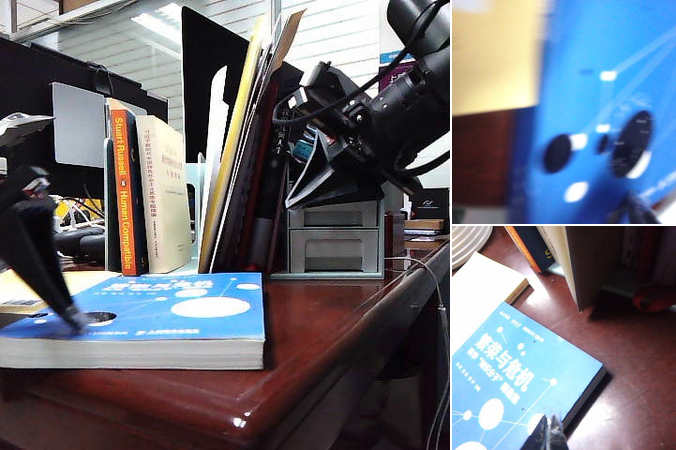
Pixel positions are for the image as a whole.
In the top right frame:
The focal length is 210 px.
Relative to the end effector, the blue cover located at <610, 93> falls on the right.
